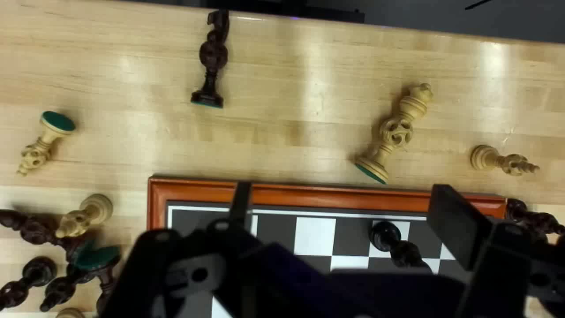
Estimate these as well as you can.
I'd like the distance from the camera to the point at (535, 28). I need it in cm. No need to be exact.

Maybe 117 centimetres.

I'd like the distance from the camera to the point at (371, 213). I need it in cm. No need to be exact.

Maybe 34 centimetres.

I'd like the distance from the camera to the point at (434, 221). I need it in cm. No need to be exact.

Maybe 16 centimetres.

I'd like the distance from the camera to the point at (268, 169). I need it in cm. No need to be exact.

Maybe 34 centimetres.

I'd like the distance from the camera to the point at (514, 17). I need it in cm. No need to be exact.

Maybe 116 centimetres.

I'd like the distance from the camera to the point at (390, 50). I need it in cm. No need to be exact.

Maybe 33 centimetres.

